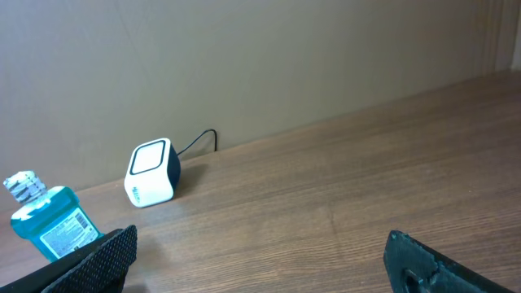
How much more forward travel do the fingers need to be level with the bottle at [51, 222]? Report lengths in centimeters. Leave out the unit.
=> 19.8
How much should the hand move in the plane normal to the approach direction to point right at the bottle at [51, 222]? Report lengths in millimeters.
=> 274 left, then 165 down
